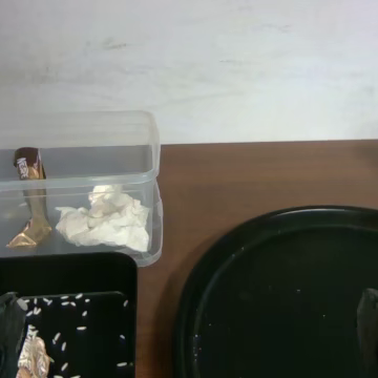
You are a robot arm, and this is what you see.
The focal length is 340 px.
| left or right from the jaws to the tub near x=16, y=189 | Left. |
| forward distance from fingertips along the tool axis to the tub near x=16, y=189 | 0.182 m. |
